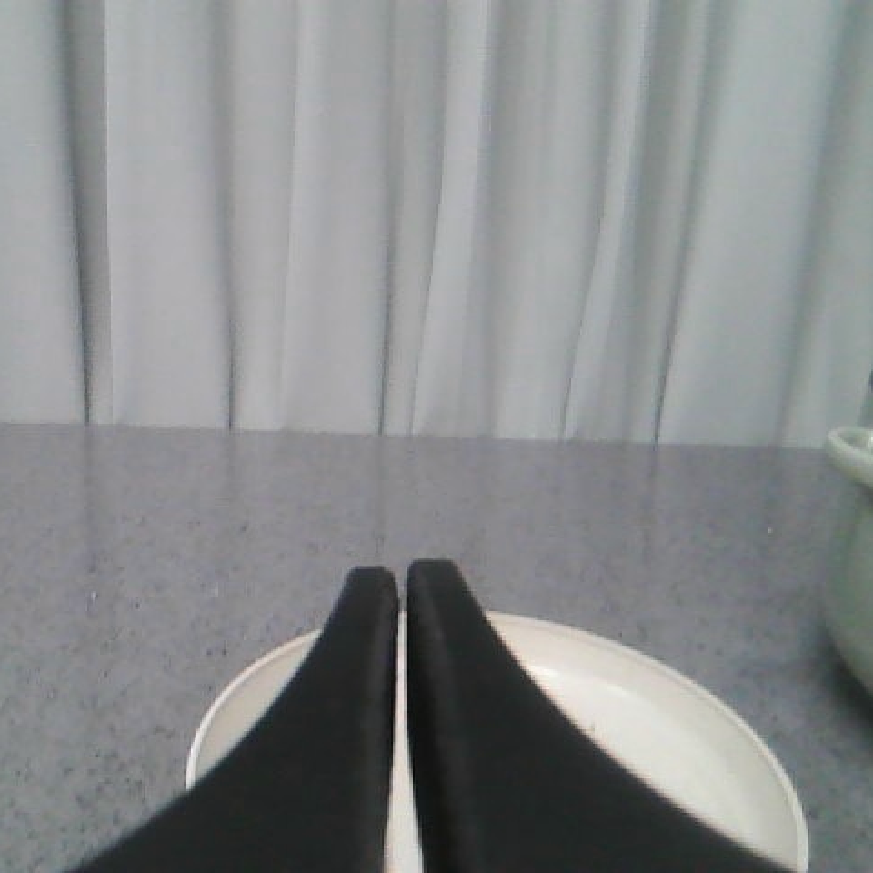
Q1. which way to slide the cream plate near (650, 717) so it lines up with the gripper, left or right in the photo?
A1. left

Q2. Should the gripper move up or down in the image if it needs to get away from the cream plate near (650, 717)?
A2. up

